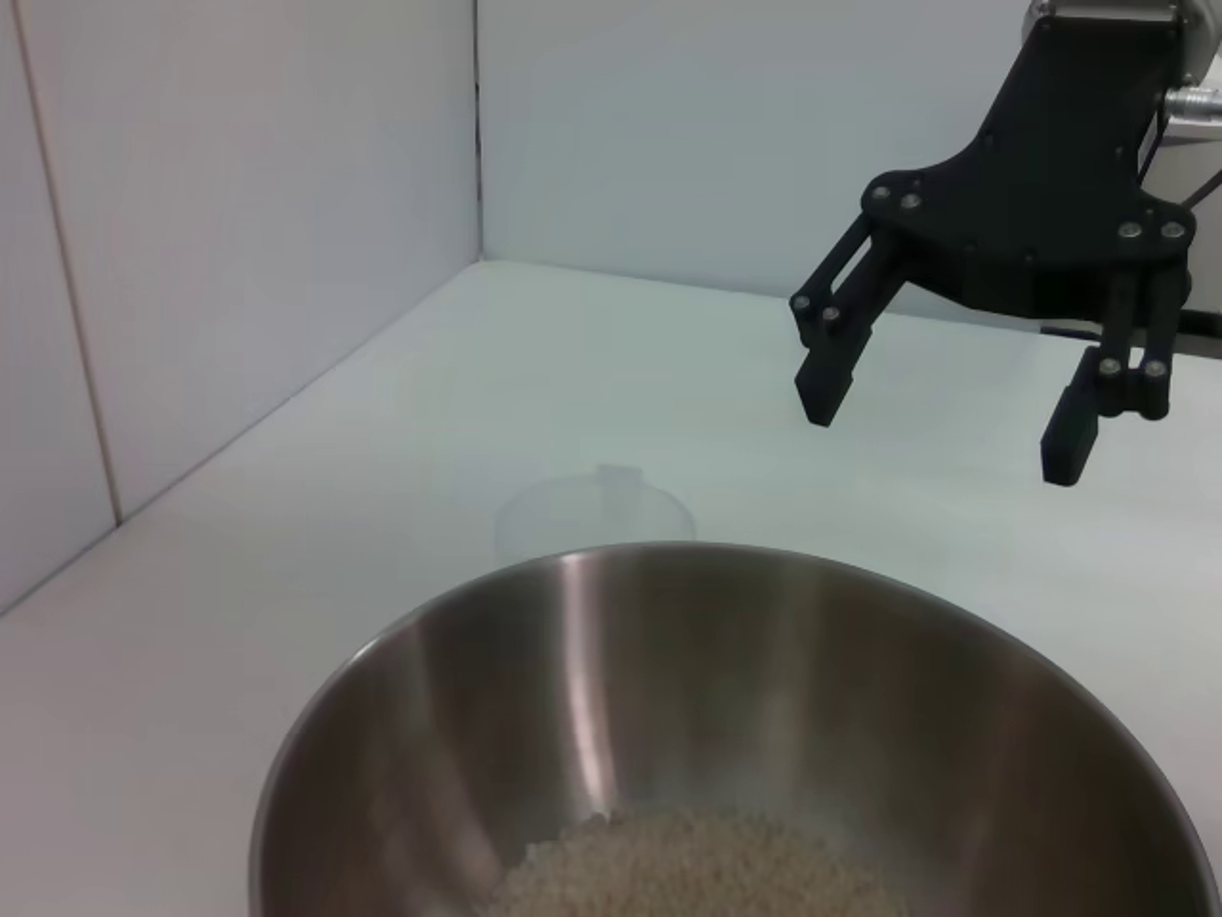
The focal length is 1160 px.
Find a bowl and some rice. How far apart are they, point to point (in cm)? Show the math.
Bowl: pixel (764, 709), depth ≈ 38.5 cm
Rice: pixel (688, 870), depth ≈ 36.6 cm
Gap in the image plane ≈ 5.3 cm
Depth gap = 38.5 - 36.6 = 1.9 cm
Straight-line distance = sqrt(gap in the image plane^2 + depth gap^2) = sqrt(5.3^2 + 1.9^2) = 5.6 cm
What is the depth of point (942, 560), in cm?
52.9
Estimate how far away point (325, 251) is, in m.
0.652
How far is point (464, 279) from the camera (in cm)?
82.1
